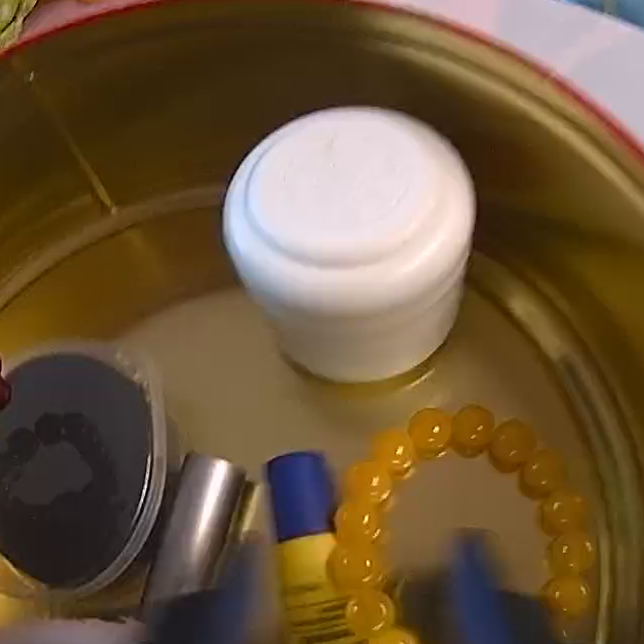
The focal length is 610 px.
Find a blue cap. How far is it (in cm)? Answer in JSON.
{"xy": [295, 479], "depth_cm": 15.2}
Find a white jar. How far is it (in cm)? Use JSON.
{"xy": [346, 221], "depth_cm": 12.8}
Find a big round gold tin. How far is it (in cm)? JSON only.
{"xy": [45, 207], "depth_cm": 19.0}
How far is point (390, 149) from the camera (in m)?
0.132
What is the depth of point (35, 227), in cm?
19.3
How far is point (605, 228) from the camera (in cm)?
12.3
